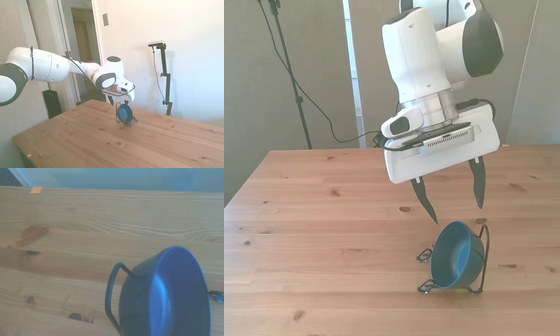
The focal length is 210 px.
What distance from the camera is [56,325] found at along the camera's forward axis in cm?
30.2

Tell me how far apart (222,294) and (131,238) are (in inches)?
5.67

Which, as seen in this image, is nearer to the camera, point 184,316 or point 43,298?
point 184,316

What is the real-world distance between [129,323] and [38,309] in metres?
0.181

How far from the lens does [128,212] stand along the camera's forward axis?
35.1 centimetres

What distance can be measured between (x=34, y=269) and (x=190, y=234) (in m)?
0.246

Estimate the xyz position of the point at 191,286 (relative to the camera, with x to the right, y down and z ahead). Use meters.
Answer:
(0.098, 0.040, 0.265)

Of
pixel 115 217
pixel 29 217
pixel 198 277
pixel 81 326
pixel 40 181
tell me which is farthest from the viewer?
pixel 40 181

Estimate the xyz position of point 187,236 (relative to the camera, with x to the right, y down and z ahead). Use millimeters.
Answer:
(109, -25, 313)

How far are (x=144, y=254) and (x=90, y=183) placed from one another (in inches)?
20.79

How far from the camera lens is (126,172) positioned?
652 mm

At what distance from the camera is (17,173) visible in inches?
34.48

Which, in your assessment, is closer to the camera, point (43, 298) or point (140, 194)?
point (43, 298)

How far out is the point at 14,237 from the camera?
0.382m

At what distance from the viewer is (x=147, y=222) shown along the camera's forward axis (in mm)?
336

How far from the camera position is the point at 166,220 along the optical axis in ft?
1.085

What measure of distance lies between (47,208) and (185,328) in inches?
11.70

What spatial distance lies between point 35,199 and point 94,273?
19.7 cm

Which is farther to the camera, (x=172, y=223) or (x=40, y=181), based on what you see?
(x=40, y=181)

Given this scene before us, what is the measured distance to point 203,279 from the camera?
0.256 meters

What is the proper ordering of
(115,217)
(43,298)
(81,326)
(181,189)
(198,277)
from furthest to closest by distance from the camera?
(181,189) → (115,217) → (43,298) → (81,326) → (198,277)

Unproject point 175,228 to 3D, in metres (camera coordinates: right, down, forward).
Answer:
(0.096, -0.036, 0.322)

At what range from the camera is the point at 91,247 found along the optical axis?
1.116ft
